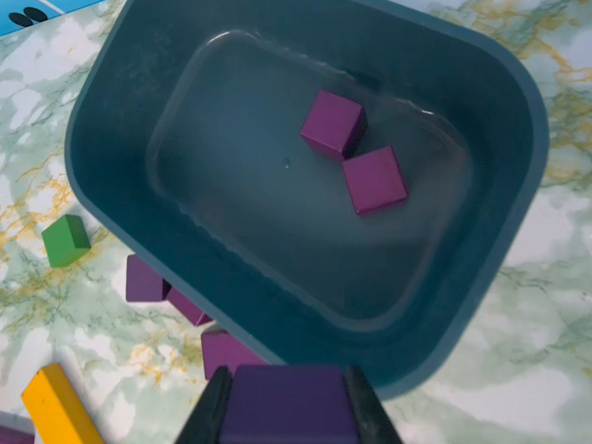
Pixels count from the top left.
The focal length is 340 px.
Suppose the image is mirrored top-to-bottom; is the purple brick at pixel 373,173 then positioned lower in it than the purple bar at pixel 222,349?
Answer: yes
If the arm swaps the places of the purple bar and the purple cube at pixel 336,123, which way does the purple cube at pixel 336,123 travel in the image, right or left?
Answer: left
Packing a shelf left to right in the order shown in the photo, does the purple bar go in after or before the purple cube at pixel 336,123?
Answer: before
